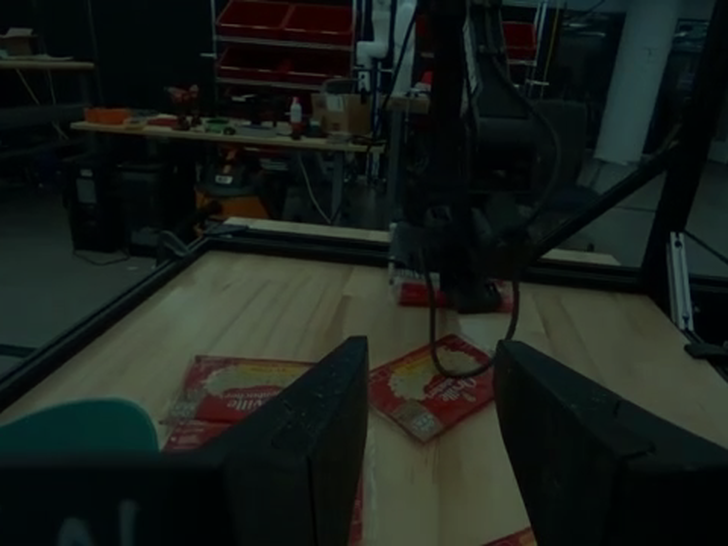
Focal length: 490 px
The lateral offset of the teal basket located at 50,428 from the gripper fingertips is 20.0 centimetres to the left.
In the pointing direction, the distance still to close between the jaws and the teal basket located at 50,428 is 12.6 centimetres.
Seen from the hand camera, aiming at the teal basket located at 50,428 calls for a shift down.
